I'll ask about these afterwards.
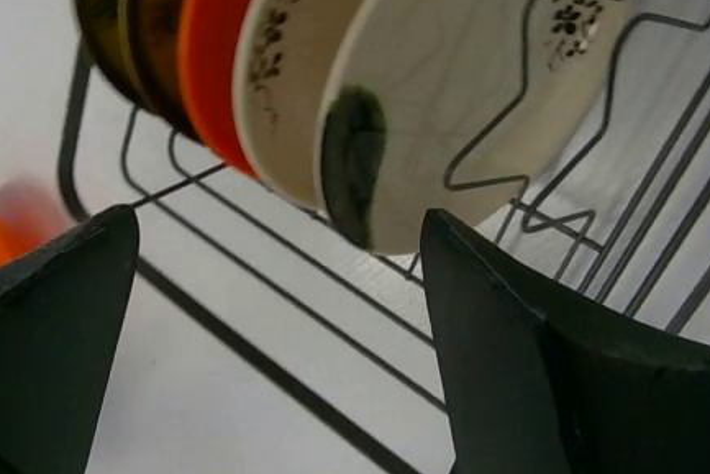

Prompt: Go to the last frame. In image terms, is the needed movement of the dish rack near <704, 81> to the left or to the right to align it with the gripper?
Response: left

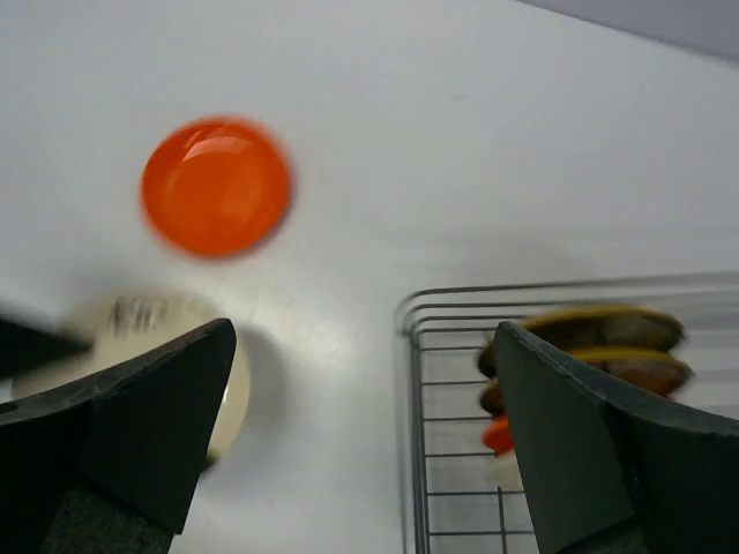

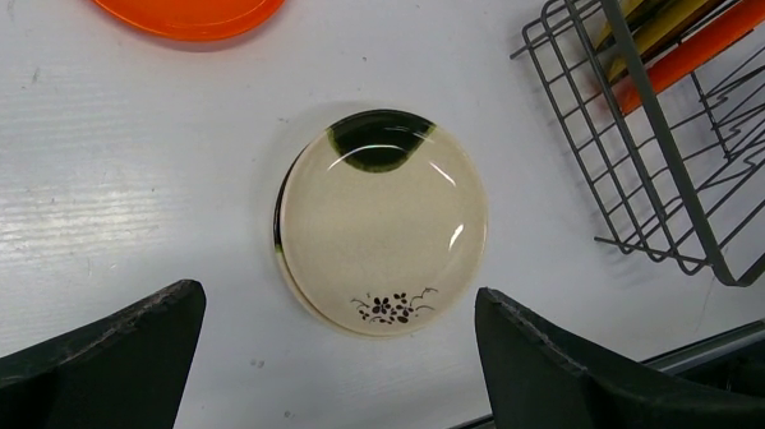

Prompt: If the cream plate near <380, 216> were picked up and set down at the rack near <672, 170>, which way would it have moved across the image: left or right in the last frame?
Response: right

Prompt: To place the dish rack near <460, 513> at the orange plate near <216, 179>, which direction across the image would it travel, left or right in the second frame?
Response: left

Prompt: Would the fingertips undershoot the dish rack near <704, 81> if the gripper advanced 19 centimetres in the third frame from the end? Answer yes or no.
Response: no

